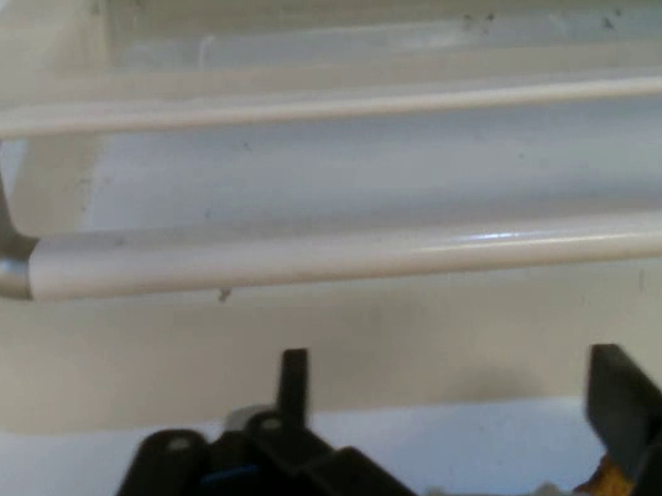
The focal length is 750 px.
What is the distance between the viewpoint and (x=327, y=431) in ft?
1.00

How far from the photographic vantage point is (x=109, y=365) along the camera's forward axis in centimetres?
32.0

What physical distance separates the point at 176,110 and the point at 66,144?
21.1 centimetres

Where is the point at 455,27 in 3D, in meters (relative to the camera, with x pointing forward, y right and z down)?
(0.414, 0.068, -0.121)

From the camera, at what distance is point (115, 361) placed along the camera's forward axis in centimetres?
32.1

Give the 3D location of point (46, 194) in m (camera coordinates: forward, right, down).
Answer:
(0.363, -0.138, -0.026)

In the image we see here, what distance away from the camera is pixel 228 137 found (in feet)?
1.25

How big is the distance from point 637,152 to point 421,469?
0.630 feet

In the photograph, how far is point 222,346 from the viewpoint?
0.32 m

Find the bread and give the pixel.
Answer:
(608, 483)

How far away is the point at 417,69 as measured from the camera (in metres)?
0.21

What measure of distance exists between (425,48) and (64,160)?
0.20m

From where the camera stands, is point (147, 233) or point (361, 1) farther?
point (361, 1)

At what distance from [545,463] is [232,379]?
130 millimetres

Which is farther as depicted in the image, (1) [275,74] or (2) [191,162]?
(2) [191,162]

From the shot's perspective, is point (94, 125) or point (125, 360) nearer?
point (94, 125)

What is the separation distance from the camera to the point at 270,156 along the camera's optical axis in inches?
14.79

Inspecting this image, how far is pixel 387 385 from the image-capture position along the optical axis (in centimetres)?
31.4
